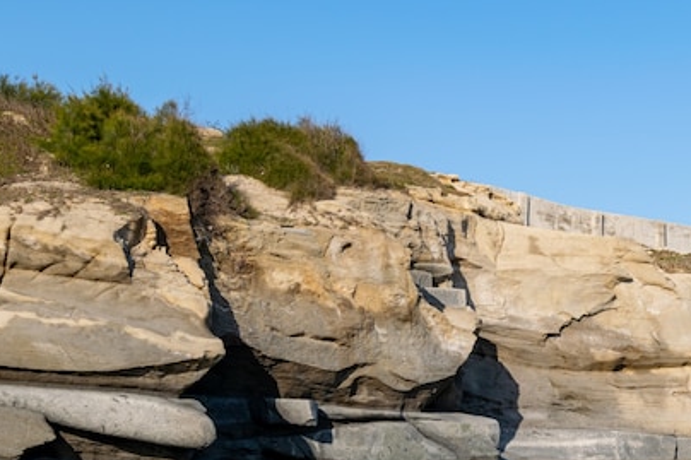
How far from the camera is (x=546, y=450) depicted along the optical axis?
19.3m

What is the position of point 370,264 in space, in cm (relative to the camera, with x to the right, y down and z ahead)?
(37, 51, 1773)

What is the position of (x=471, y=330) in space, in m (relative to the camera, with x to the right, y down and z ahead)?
(1.92, 1.54, 18.03)

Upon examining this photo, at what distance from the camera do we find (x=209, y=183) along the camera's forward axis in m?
17.7

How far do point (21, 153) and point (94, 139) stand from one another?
1.07 meters

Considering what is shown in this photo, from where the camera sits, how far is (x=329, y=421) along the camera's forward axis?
16.7 meters

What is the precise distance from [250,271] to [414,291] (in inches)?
98.9

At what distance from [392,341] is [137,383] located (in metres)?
4.52

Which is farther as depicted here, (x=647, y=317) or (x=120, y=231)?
(x=647, y=317)

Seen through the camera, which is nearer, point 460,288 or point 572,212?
point 460,288

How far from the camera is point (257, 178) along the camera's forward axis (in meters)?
19.0

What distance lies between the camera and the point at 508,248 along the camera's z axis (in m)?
22.1

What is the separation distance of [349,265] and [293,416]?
2596 mm

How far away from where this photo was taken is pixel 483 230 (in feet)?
72.7

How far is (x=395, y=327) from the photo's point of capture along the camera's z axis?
57.2 ft

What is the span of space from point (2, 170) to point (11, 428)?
4.49m

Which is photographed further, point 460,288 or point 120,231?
point 460,288

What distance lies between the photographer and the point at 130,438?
1355 centimetres

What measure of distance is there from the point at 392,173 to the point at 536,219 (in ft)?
12.7

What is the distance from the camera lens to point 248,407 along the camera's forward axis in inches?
650

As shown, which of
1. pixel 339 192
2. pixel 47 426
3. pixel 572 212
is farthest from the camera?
pixel 572 212

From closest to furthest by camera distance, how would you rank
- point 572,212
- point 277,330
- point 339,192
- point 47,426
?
point 47,426, point 277,330, point 339,192, point 572,212

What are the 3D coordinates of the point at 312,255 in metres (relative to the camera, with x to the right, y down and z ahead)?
(-0.49, 0.38, 17.41)
